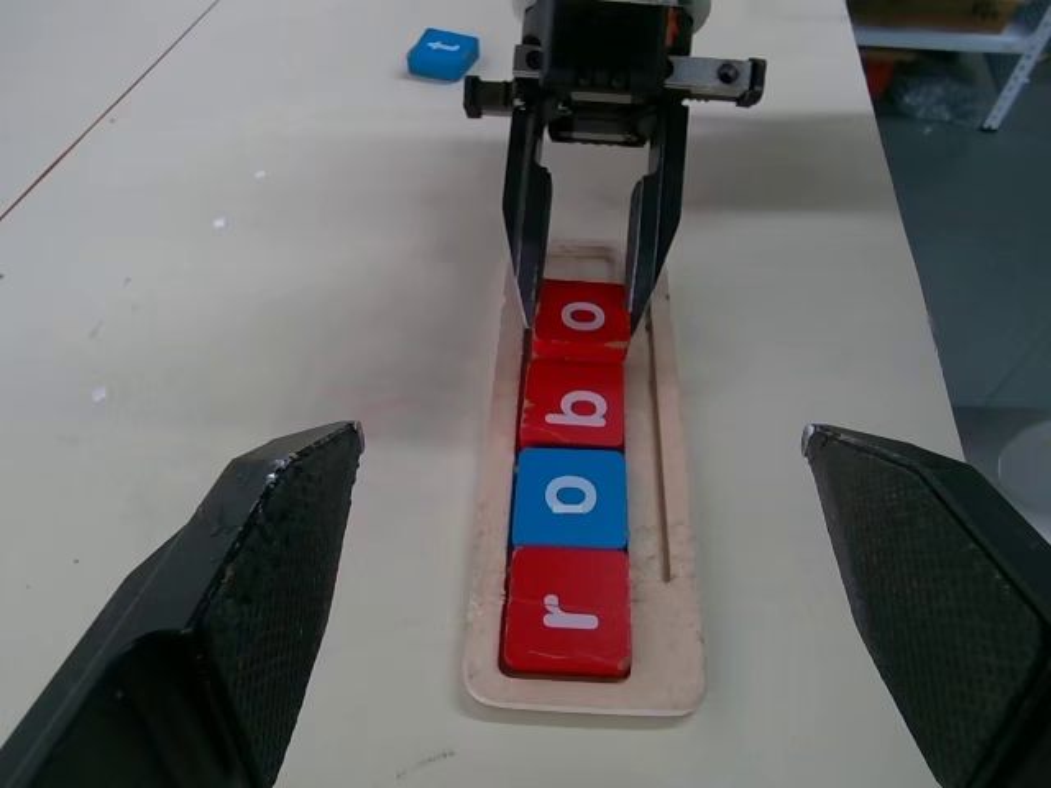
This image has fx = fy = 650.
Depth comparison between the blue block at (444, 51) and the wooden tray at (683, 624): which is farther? the blue block
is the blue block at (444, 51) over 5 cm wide no
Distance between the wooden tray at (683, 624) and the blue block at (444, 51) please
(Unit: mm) Roughly 303 mm in a straight line.
